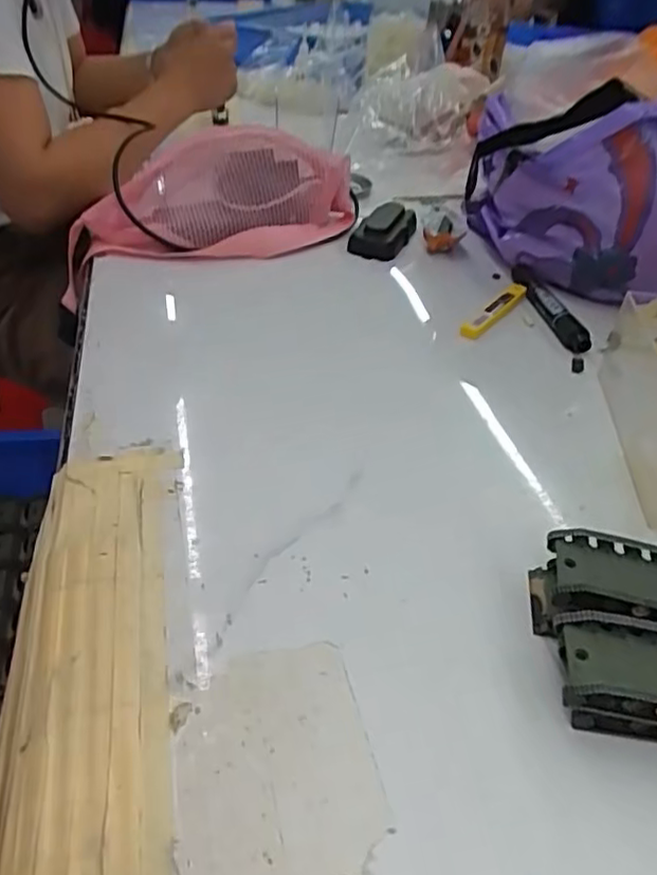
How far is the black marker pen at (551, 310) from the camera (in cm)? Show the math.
Opposite edges: (512, 267), (588, 351)
Real size across the view ~ 10.2 cm
Apparent size = sqrt((588 - 512)**2 + (351 - 267)**2) = 113 px
Focal length ~ 670 px
Depth = focal length * real size / apparent size = 670 * 10.2 / 113 = 60.5 cm
